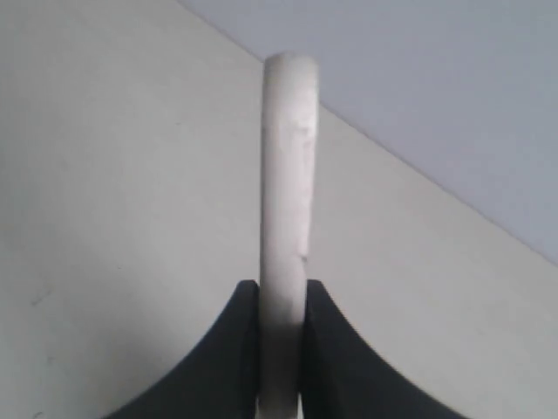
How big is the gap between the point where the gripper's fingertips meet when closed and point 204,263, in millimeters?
199

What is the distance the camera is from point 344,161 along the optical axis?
0.393 metres

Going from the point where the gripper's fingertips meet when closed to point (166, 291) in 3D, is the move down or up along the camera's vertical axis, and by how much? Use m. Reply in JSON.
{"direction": "down", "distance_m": 0.033}

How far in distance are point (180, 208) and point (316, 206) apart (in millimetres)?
111

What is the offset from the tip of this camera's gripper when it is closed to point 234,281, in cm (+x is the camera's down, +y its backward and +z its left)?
(2.9, -18.7, 3.3)

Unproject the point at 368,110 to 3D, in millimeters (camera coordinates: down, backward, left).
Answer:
(-74, -385, -81)

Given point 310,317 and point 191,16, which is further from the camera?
point 191,16

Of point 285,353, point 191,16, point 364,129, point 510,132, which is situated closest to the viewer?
point 285,353

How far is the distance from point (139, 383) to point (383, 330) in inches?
6.47

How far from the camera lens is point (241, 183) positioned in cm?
35.8

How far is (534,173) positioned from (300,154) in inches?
12.00

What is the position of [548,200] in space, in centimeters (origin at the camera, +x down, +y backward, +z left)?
(0.5, -32.7, -20.4)

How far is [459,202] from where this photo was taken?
388mm

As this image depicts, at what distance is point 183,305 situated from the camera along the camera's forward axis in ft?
0.951

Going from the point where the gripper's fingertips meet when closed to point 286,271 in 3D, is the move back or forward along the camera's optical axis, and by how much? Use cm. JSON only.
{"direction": "back", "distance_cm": 3.3}

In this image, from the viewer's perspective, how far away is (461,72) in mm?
310

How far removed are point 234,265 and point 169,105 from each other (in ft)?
0.558

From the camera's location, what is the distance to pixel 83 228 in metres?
0.309

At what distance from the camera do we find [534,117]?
296 millimetres

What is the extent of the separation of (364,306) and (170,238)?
150mm

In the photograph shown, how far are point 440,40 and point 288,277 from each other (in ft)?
0.904

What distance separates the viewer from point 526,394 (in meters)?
0.297

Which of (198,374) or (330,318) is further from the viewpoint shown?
(330,318)

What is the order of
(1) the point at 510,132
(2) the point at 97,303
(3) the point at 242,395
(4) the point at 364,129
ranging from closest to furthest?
1. (3) the point at 242,395
2. (2) the point at 97,303
3. (1) the point at 510,132
4. (4) the point at 364,129

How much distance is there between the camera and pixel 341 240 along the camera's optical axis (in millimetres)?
343

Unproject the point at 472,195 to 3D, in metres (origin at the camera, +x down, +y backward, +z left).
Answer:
(0.002, -0.369, -0.167)
